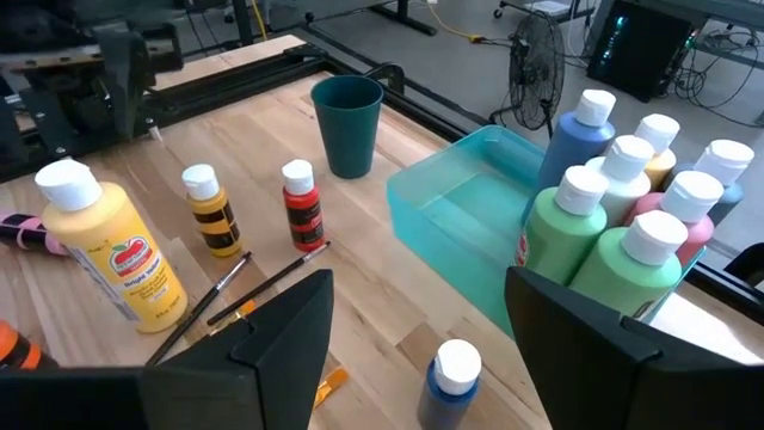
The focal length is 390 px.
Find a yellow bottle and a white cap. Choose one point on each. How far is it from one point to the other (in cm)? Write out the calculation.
Yellow bottle: at (91, 219), depth ≈ 24.9 cm
White cap: at (69, 186), depth ≈ 23.8 cm
Difference across the image ≈ 2.1 cm
Depth difference = 24.9 - 23.8 = 1.1 cm
Total distance = sqrt(difference across the image^2 + depth difference^2) = sqrt(2.1^2 + 1.1^2) = 2.4 cm
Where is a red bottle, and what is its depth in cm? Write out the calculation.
Position in the image: (301, 191)
Edges: (286, 208), (319, 202)
Size in pixels = sqrt((319 - 286)^2 + (208 - 202)^2) = 34 px
Real size ≈ 3.1 cm
Depth = focal length * real size / size in pixels = 390 * 3.1 / 34 = 35.6 cm
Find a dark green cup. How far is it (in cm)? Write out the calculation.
Position in the image: (346, 96)
Edges: (347, 75), (347, 178)
Size in pixels = 178 - 75 = 103 px
Real size ≈ 12.4 cm
Depth = focal length * real size / size in pixels = 390 * 12.4 / 103 = 47.0 cm
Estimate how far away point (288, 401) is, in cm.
7.1
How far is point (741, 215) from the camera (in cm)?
177.0
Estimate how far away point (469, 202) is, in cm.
47.4
